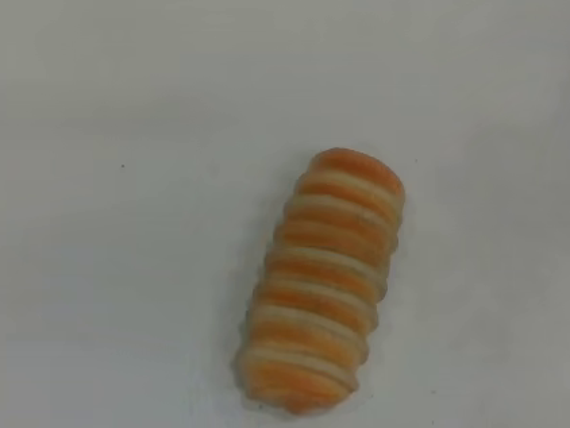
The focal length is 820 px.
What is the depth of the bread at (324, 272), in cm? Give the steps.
True size ≈ 14.5 cm
Edge pixels: (284, 410), (361, 152)
Size in pixels = sqrt((361 - 284)^2 + (410 - 152)^2) = 269 px
Distance from the camera = focal length * true size / size in pixels = 820 * 14.5 / 269 = 44.2 cm
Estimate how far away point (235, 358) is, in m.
0.43
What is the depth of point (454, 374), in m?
0.44
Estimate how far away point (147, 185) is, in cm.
45.7
